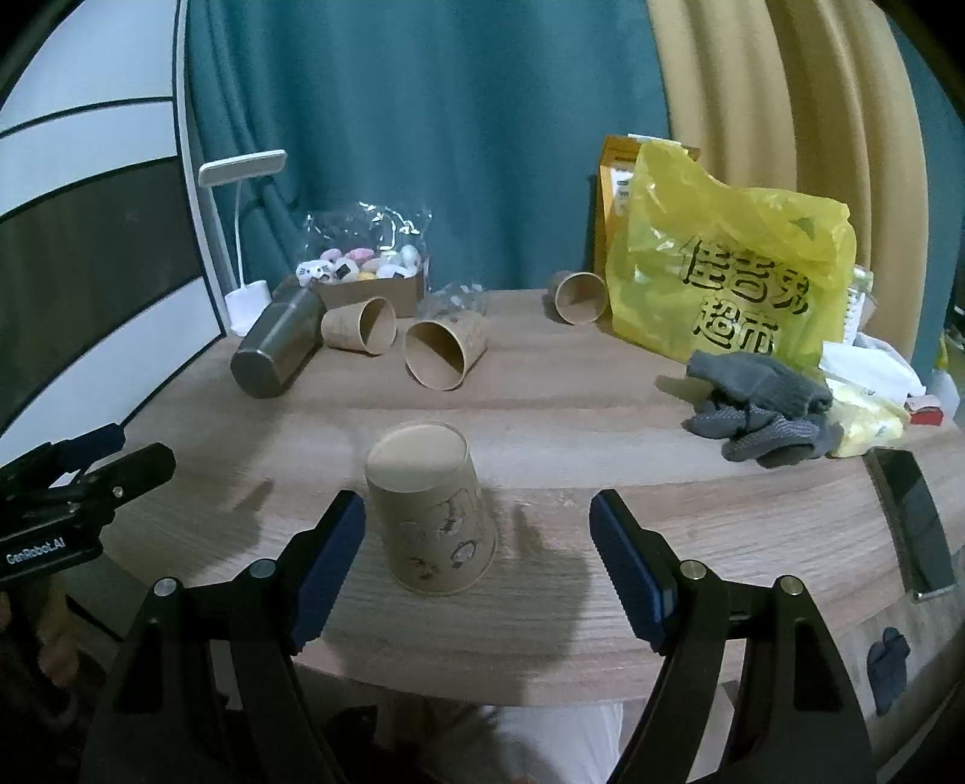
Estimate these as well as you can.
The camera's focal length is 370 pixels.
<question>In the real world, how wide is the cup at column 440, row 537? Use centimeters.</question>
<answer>5.2</answer>
